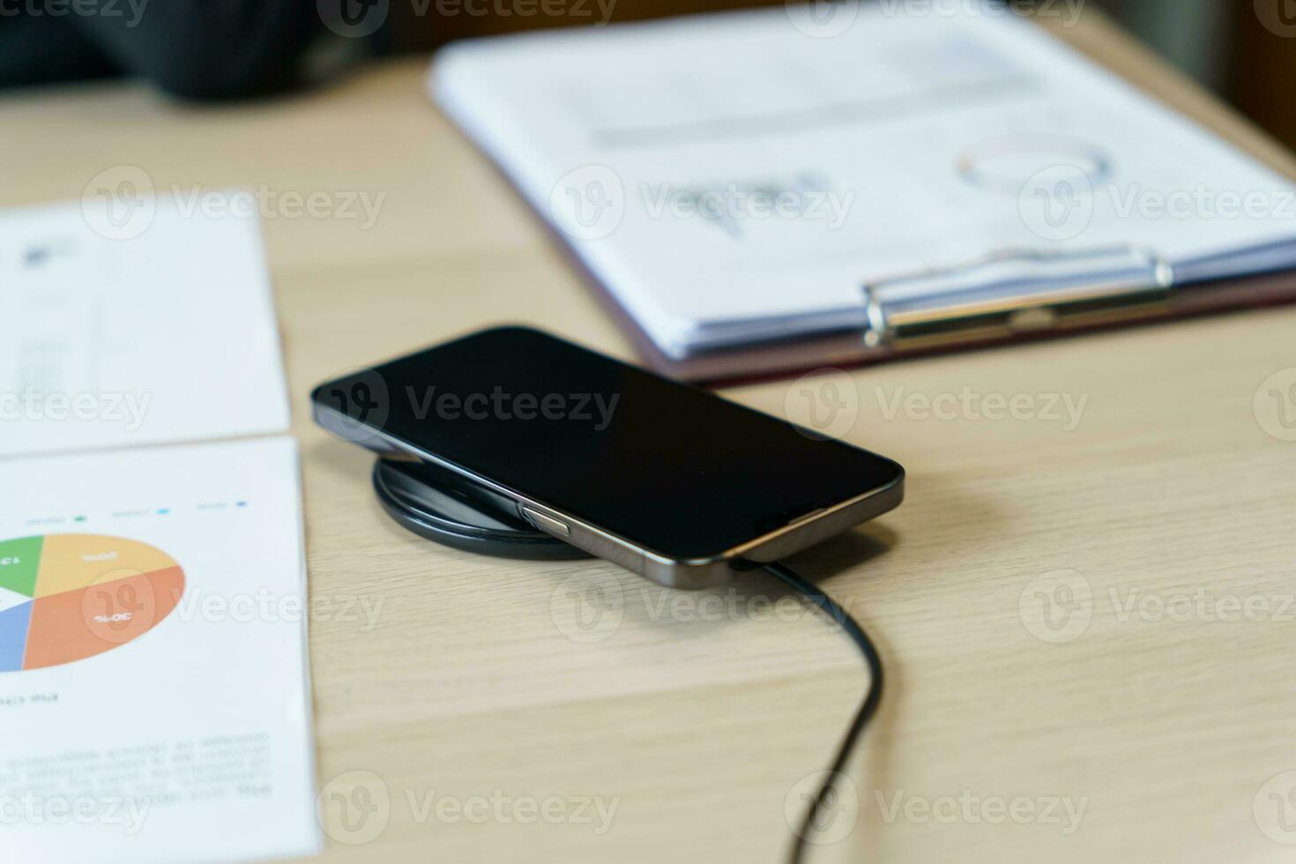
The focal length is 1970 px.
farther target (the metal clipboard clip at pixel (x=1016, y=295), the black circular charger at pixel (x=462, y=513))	the metal clipboard clip
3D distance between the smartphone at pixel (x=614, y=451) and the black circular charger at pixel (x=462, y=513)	1.8 in
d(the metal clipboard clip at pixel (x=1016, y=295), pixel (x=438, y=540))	8.8 in
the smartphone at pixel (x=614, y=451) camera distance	20.9 in
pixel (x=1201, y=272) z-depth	26.1 in
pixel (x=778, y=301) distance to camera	25.1 in
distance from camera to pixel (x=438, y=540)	21.2 in
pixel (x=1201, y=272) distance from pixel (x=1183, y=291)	0.3 in
